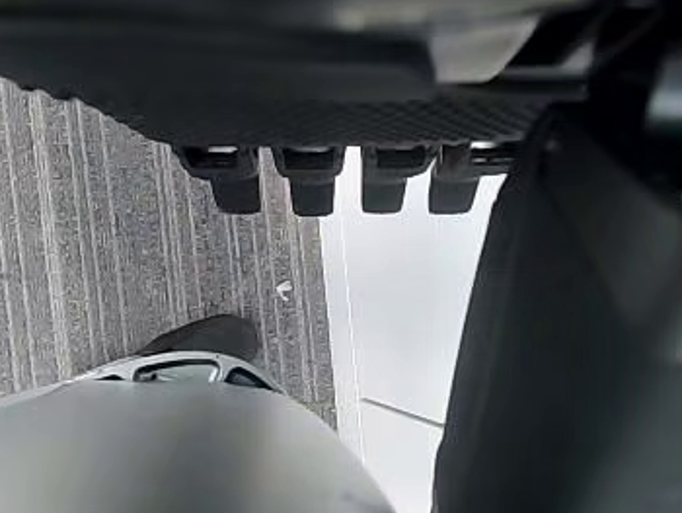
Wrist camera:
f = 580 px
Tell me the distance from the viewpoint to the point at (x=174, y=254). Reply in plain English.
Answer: It's roughly 60.6 cm from the lens.
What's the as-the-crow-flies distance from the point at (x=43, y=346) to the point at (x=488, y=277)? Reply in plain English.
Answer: It's about 59.3 cm.
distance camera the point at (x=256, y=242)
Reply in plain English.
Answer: About 63.3 cm.
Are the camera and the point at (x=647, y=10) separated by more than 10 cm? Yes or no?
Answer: no
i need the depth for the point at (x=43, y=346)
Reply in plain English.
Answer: It's 56.3 cm away.
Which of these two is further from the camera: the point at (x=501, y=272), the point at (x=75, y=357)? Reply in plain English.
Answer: The point at (x=75, y=357) is further away.
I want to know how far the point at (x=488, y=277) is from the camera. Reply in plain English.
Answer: Around 6.5 cm.
